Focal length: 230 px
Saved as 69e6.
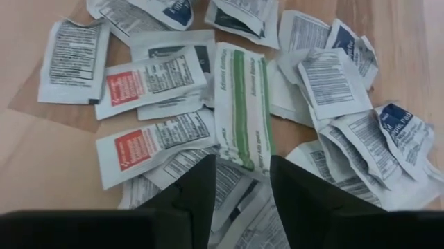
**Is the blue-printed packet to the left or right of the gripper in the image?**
right

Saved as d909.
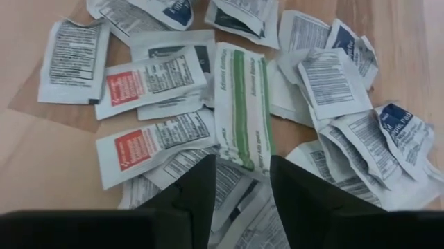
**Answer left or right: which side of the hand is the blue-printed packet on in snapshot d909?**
right

